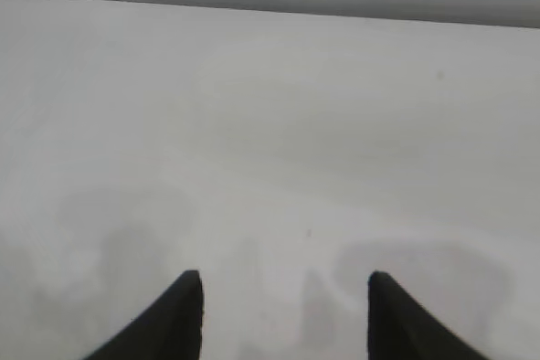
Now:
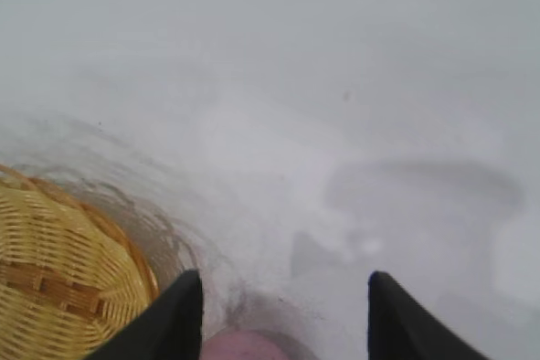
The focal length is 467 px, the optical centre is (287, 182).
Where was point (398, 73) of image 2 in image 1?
[350, 204]
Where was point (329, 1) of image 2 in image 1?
[282, 150]
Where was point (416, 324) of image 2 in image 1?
on the gripper
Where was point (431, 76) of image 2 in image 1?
[378, 203]
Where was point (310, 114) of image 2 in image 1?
[279, 250]
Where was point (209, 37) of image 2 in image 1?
[183, 192]
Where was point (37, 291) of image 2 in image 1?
out of view
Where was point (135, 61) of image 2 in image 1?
[118, 222]
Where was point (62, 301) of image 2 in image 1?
out of view
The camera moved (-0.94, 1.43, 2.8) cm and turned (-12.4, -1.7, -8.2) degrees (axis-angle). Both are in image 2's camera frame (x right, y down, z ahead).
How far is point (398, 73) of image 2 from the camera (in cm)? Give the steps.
In image 1: (350, 204)
Lens distortion: small
Corrected for the turn = (350, 204) rotated by (12.4, 1.7, 8.2) degrees = (368, 112)
Shift in y = 112 - 73 = 39 px
Pixels from centre = 112 - 182 = -70 px
Depth = (focal length * move down - pixels from centre * move ahead) / shift = (467 * 1.43 - (-70) * 2.8) / 39 = (667.81 - (-196)) / 39 = 863.81 / 39 = 22.1 cm
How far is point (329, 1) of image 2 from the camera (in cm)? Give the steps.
In image 1: (282, 150)
Lens distortion: small
Corrected for the turn = (282, 150) rotated by (12.4, 1.7, 8.2) degrees = (308, 46)
Shift in y = 46 - 1 = 45 px
Pixels from centre = 46 - 182 = -136 px
Depth = (focal length * move down - pixels from centre * move ahead) / shift = (467 * 1.43 - (-136) * 2.8) / 45 = (667.81 - (-380.8)) / 45 = 1048.61 / 45 = 23.3 cm
